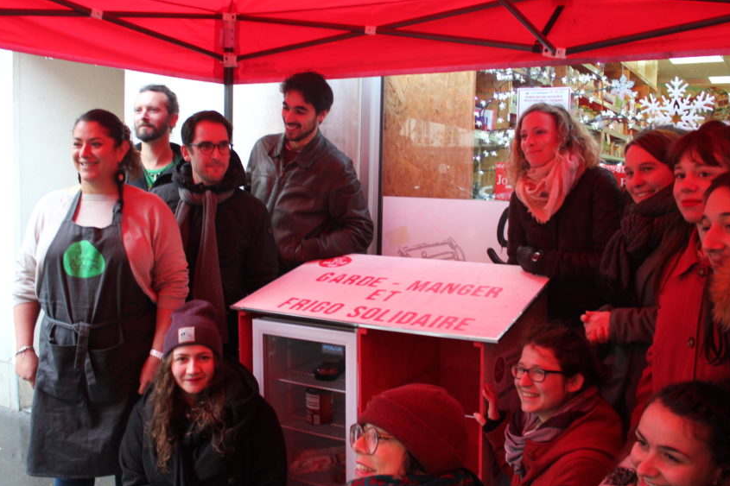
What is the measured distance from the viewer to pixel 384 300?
326cm

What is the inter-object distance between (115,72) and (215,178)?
3.31 meters

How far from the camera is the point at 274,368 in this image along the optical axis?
3606mm

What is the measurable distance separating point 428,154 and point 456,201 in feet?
1.29

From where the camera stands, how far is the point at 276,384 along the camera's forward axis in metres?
3.62

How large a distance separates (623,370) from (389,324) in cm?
94

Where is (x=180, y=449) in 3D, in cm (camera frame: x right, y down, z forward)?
(-70, 78, 274)

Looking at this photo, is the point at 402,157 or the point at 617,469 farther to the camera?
the point at 402,157

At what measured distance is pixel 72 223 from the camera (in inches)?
115

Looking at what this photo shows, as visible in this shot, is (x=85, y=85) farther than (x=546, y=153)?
Yes

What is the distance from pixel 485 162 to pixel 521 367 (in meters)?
2.61

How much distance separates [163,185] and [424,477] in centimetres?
211

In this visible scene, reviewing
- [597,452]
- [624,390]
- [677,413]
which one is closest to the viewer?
[677,413]

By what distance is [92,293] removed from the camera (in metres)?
2.87

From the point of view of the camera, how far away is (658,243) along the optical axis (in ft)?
8.08

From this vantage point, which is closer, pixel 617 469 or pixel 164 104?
pixel 617 469

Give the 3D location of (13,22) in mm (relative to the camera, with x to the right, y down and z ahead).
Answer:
(-1664, -1047, 3406)

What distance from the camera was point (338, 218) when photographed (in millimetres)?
3931

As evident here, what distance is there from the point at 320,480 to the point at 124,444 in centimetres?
108

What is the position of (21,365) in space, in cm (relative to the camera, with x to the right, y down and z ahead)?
(-143, 51, 300)

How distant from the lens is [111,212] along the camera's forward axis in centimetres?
295

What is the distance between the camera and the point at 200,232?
3.32 m

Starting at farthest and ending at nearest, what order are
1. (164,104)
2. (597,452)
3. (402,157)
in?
(402,157) > (164,104) > (597,452)
